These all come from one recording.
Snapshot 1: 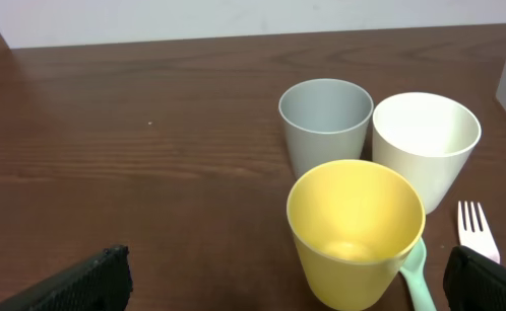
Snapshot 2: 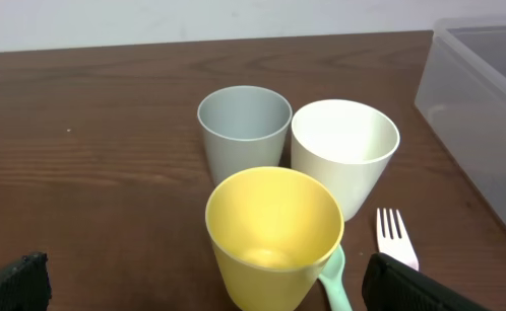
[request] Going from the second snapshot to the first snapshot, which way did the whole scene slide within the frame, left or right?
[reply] Right.
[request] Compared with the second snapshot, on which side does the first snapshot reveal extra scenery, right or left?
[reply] Left.
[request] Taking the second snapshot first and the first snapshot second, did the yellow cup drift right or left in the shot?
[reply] Right.
